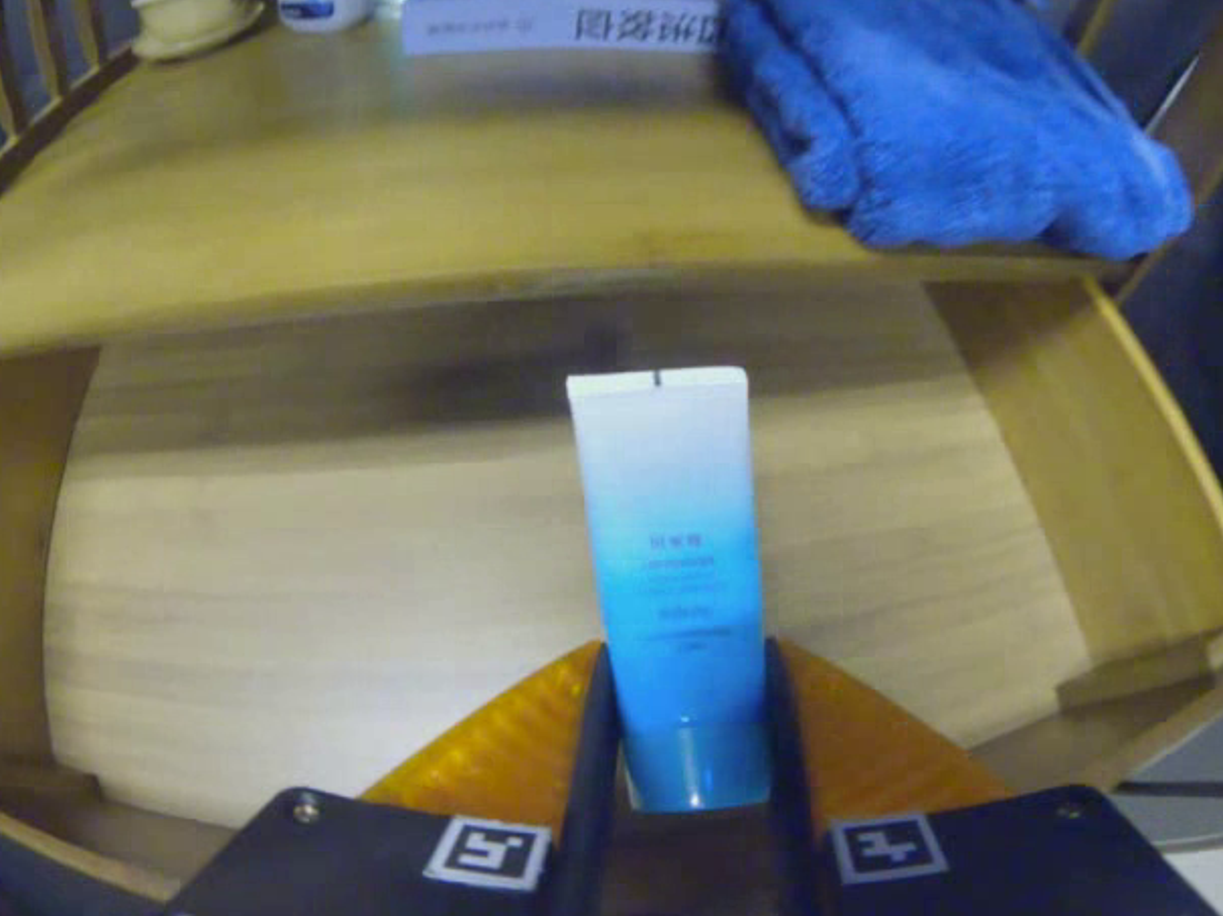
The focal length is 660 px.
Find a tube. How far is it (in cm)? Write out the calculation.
Position in the image: (672, 544)
Endpoints: (598, 596), (761, 583)
Apparent size = sqrt((761 - 598)**2 + (596 - 583)**2) = 164 px
Real size ~ 3.4 cm
Depth = focal length * real size / apparent size = 660 * 3.4 / 164 = 13.7 cm
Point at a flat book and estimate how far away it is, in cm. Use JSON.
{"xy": [571, 3], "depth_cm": 25.1}
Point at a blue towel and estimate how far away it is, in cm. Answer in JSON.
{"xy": [943, 110], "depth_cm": 17.2}
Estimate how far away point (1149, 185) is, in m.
0.19
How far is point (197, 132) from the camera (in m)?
0.20
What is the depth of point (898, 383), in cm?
32.2
